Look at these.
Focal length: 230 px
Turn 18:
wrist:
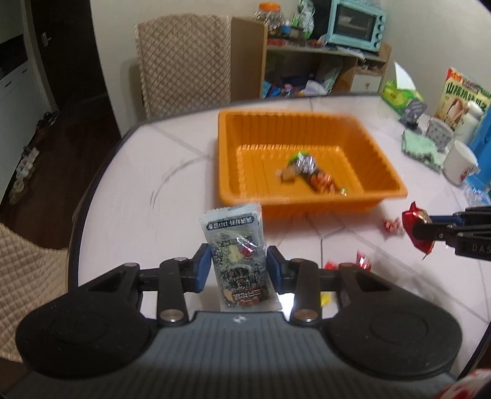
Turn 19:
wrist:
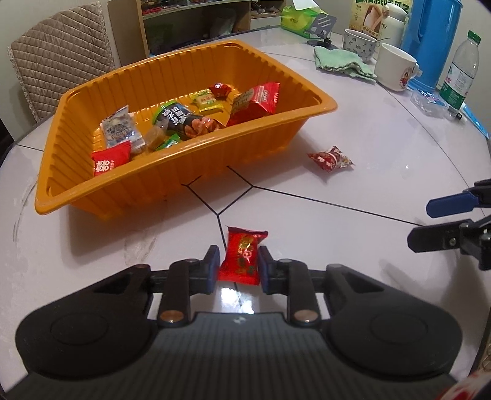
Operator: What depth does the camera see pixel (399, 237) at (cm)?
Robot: 18.6
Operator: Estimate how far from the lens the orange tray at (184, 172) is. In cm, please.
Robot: 19.6
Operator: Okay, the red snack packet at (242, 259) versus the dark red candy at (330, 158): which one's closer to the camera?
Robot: red snack packet
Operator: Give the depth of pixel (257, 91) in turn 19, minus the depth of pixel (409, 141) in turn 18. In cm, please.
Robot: -22.9
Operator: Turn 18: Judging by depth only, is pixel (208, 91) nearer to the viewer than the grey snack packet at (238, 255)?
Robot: No.
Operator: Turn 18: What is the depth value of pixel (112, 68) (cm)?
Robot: 97.9
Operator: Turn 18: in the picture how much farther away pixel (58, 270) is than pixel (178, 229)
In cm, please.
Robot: 24.0
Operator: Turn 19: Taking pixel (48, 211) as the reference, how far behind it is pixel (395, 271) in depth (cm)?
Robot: 4.8
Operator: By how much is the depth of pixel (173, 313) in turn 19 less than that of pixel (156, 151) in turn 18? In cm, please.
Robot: 35.9
